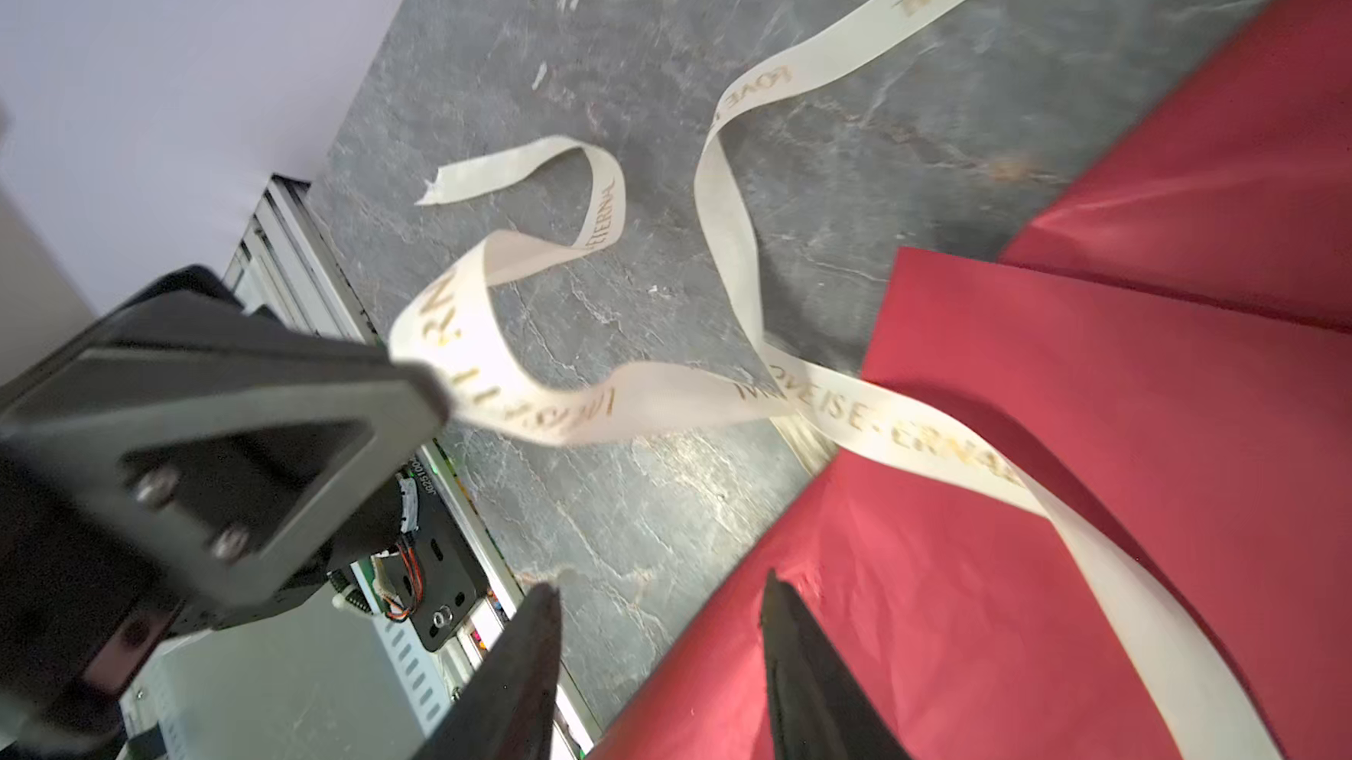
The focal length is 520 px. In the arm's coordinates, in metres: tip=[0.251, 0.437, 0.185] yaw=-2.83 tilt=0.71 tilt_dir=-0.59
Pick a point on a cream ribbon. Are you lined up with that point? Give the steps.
Cream ribbon: pixel (1220, 724)
Spot straight below the gripper: (824, 453)
Error right in the picture ≈ 0.117 m
Error up in the picture ≈ -0.055 m
Picture right, in the arm's axes = (cos(yaw), sin(yaw)) = (cos(-2.83), sin(-2.83)) = (-0.952, -0.307)
Picture up, in the arm's axes = (-sin(yaw), cos(yaw)) = (0.307, -0.952)
Move = error right · picture right + error up · picture up = 0.117 · (-0.952, -0.307) + (-0.055) · (0.307, -0.952) = (-0.128, 0.016) m
Target = tip + move = (0.251, 0.437) + (-0.128, 0.016) = (0.123, 0.453) m
Length of the move = √((-0.128)² + 0.016²) = 0.129 m
Lined up (within 0.02 m)? 0.129 ≥ 0.02, so no
